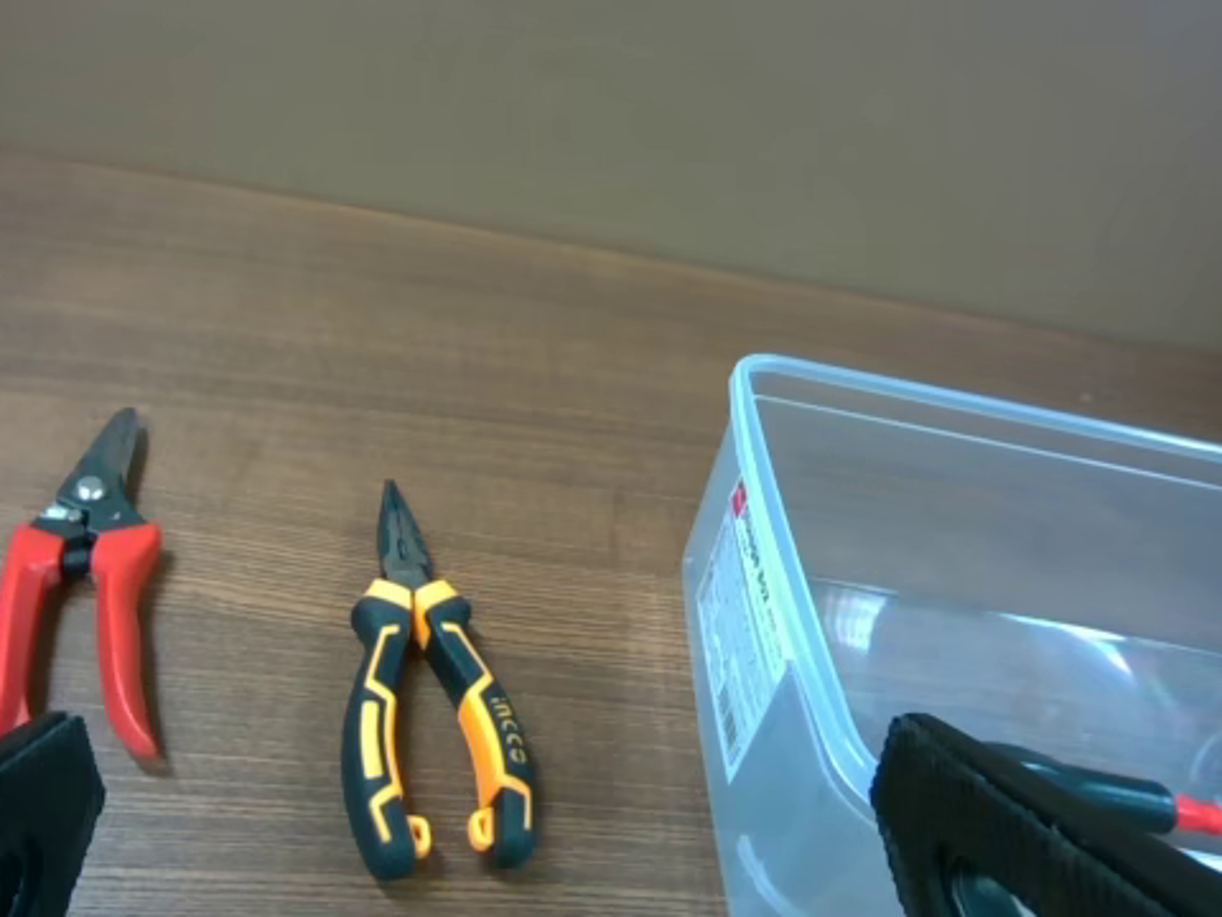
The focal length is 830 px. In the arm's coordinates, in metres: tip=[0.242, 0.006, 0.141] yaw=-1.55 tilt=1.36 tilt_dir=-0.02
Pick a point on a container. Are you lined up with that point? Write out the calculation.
Container: pixel (1014, 569)
Spot straight below the gripper: below the picture
Gap right in the picture ≈ 0.248 m
Gap up in the picture ≈ 0.192 m
Picture right, in the arm's axes = (cos(yaw), sin(yaw)) = (cos(-1.55), sin(-1.55)) = (0.021, -1.000)
Picture up, in the arm's axes = (-sin(yaw), cos(yaw)) = (1.000, 0.021)
Move = gap right × picture right + gap up × picture up = 0.248 × (0.021, -1.000) + 0.192 × (1.000, 0.021) = (0.197, -0.244) m
New position = tip + move = (0.242, 0.006) + (0.197, -0.244) = (0.439, -0.238) m
Distance to move = √(0.197² + (-0.244)²) = 0.314 m
Lined up (within 0.02 m)? 0.314 ≥ 0.02, so no
